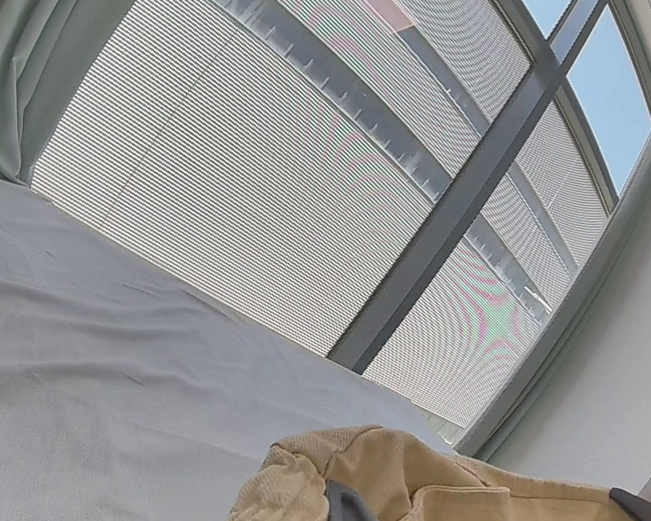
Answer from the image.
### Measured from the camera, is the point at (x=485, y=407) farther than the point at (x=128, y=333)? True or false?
true

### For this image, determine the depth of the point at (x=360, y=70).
1.25 meters

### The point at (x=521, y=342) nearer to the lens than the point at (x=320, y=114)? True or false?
false

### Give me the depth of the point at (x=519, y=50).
1.54 meters

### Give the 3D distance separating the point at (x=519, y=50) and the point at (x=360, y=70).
0.89 meters

